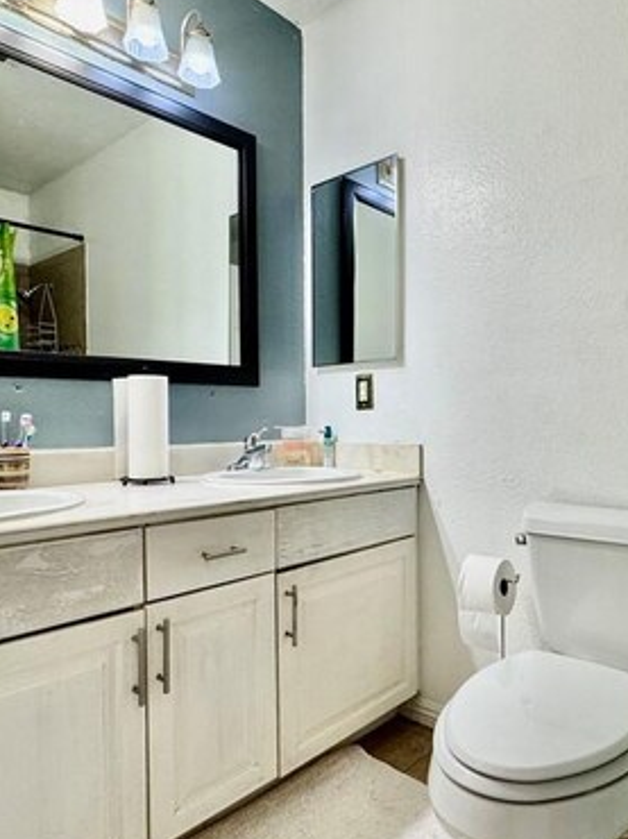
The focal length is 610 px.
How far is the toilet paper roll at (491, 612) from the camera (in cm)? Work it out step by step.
Opposite edges: (492, 555), (475, 650)
Physical span: about 20.5 cm
Span in the image = sqrt((492 - 475)^2 + (650 - 555)^2) = 97 px
Distance = focal length * physical span / span in the image = 610 * 20.5 / 97 = 128.9 cm
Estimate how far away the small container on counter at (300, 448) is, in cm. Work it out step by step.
Opposite edges: (272, 446), (323, 446)
Physical span: about 16.6 cm
Span in the image = 323 - 272 = 51 px
Distance = focal length * physical span / span in the image = 610 * 16.6 / 51 = 198.5 cm
